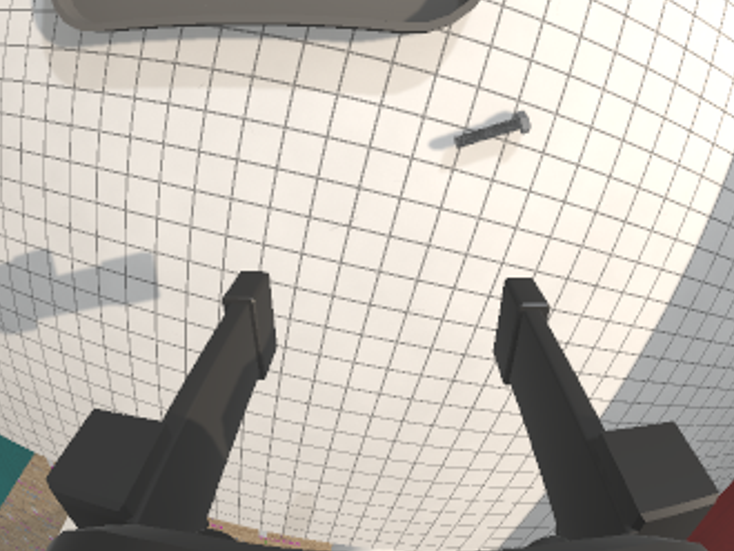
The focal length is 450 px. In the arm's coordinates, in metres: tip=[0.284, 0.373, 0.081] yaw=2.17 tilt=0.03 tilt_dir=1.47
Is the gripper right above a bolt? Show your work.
Bolt: at (494, 129)
Where the gripper would land: (383, 206)
Error right in the image ~ 0.048 m
Error up in the image ~ 0.040 m
Image right, in the arm's axes = (cos(yaw), sin(yaw)) = (cos(2.17), sin(2.17)) = (-0.564, 0.826)
Image up, in the arm's axes = (-sin(yaw), cos(yaw)) = (-0.826, -0.564)
Move = error right * image right + error up * image up = 0.048 * (-0.564, 0.826) + 0.040 * (-0.826, -0.564) = (-0.060, 0.017) m
Goal = tip + move = (0.284, 0.373) + (-0.060, 0.017) = (0.224, 0.390) m
Length of the move = sqrt((-0.060)**2 + 0.017**2) = 0.062 m
Lined up (within 0.02 m)? 0.062 >= 0.02, so no
